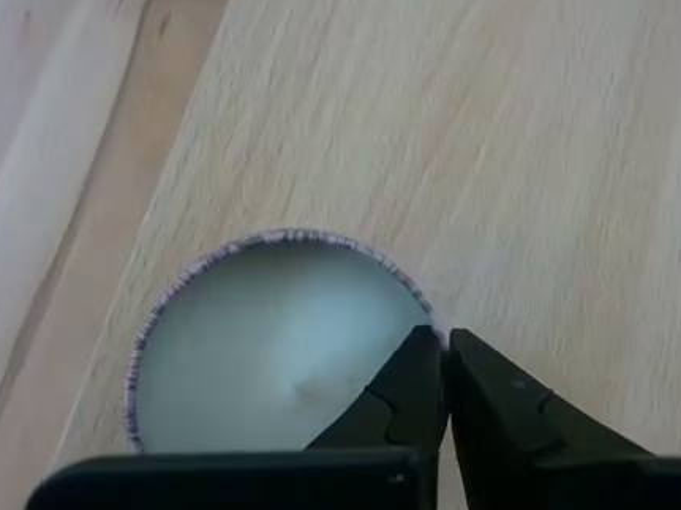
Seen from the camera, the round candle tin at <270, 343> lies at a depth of 11.9 centimeters.
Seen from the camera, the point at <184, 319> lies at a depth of 11.7 centimeters.
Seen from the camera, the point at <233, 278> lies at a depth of 11.7 centimeters.
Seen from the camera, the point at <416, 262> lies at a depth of 13.3 centimeters.
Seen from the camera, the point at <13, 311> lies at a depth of 26.4 centimeters.
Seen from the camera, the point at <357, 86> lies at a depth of 13.7 centimeters.
